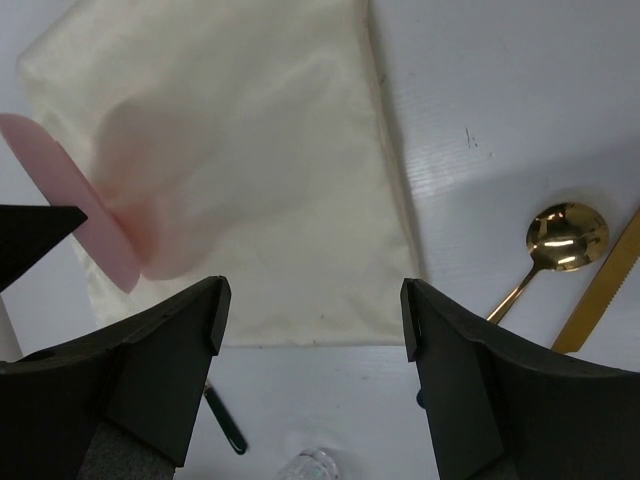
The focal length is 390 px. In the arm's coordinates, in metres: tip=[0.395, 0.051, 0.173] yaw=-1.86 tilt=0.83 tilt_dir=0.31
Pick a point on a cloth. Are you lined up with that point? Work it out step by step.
Cloth: pixel (221, 122)
Spot straight below the gripper: (437, 225)
Error right in the image ≈ -0.195 m
Error up in the image ≈ 0.077 m
Image right, in the arm's axes = (cos(yaw), sin(yaw)) = (cos(-1.86), sin(-1.86)) = (-0.285, -0.958)
Image up, in the arm's axes = (-sin(yaw), cos(yaw)) = (0.958, -0.285)
Move = error right · image right + error up · image up = -0.195 · (-0.285, -0.958) + 0.077 · (0.958, -0.285) = (0.129, 0.165) m
Goal = tip + move = (0.395, 0.051) + (0.129, 0.165) = (0.524, 0.216) m
Distance to move = √(0.129² + 0.165²) = 0.209 m
Lined up (within 0.02 m)? 0.209 ≥ 0.02, so no
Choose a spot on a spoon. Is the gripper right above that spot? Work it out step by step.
Spoon: pixel (567, 237)
Spot straight below the gripper: (437, 225)
Error right in the image ≈ 0.080 m
Error up in the image ≈ 0.002 m
Image right, in the arm's axes = (cos(yaw), sin(yaw)) = (cos(-1.86), sin(-1.86)) = (-0.285, -0.958)
Image up, in the arm's axes = (-sin(yaw), cos(yaw)) = (0.958, -0.285)
Move = error right · image right + error up · image up = 0.080 · (-0.285, -0.958) + 0.002 · (0.958, -0.285) = (-0.021, -0.077) m
Goal = tip + move = (0.395, 0.051) + (-0.021, -0.077) = (0.374, -0.026) m
Distance to move = √((-0.021)² + (-0.077)²) = 0.080 m
Lined up (within 0.02 m)? 0.080 ≥ 0.02, so no
